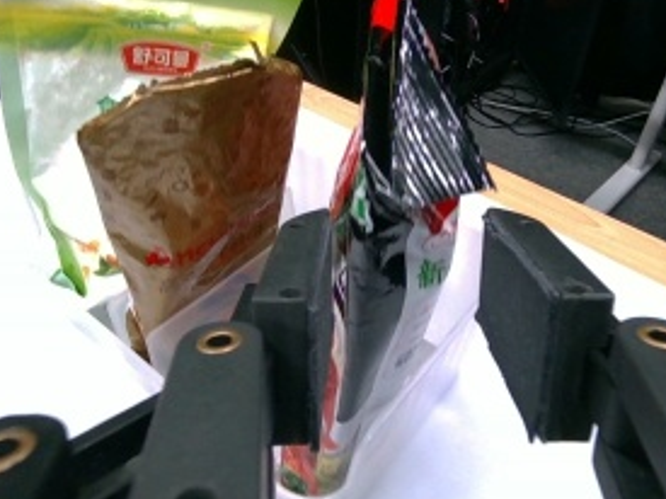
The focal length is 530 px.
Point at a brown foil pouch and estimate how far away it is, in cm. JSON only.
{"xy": [187, 148], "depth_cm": 18.7}
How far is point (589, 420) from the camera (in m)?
0.077
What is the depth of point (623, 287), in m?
0.355
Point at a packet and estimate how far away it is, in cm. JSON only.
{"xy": [410, 168], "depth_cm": 9.7}
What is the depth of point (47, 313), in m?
0.322
